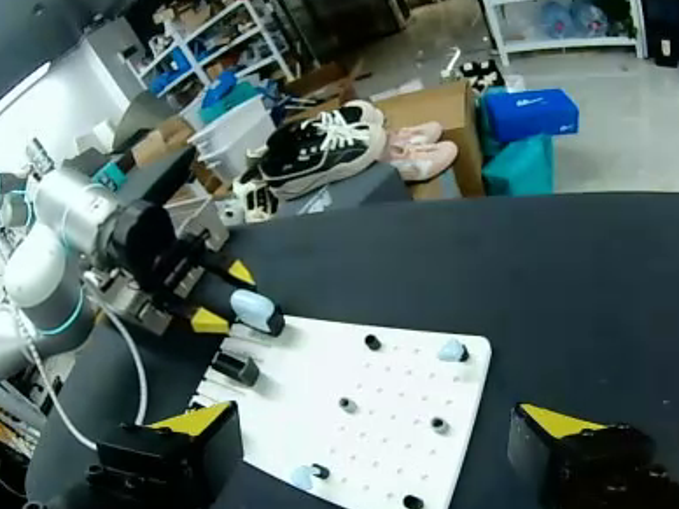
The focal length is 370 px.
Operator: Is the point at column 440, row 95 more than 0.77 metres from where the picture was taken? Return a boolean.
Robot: True
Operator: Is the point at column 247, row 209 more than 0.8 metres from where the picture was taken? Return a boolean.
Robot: True
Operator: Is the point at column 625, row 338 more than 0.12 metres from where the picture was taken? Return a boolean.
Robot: True
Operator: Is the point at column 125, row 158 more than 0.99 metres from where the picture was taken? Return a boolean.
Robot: True
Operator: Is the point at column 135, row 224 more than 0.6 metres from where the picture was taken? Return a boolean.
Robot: False
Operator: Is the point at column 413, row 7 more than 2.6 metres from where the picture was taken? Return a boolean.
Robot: True
